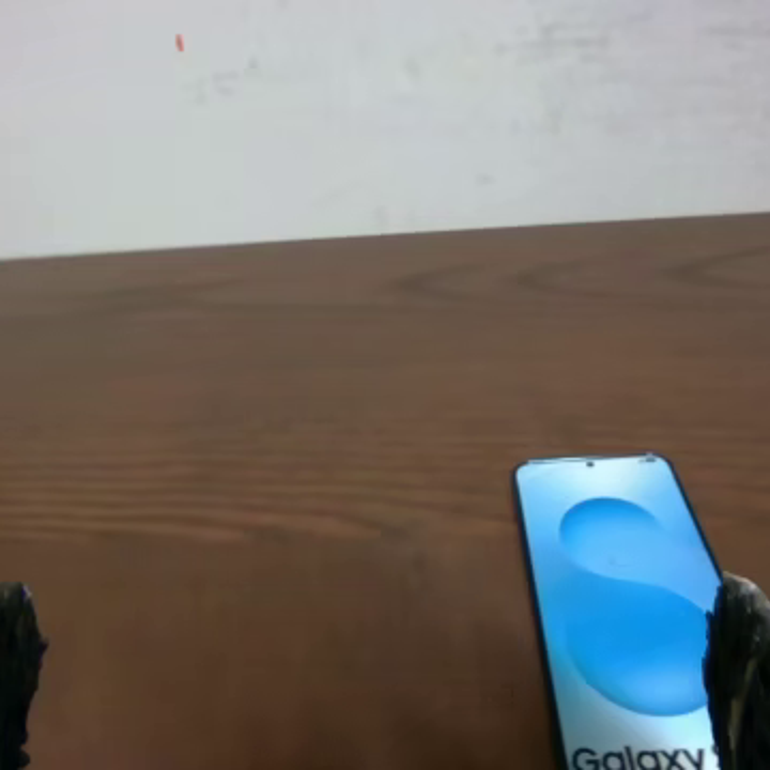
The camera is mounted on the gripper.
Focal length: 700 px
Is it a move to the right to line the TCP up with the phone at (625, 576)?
Yes
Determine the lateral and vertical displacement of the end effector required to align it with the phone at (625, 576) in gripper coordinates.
Right: 3.7in, then down: 4.6in
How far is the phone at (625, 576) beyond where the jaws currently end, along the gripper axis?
5.6in
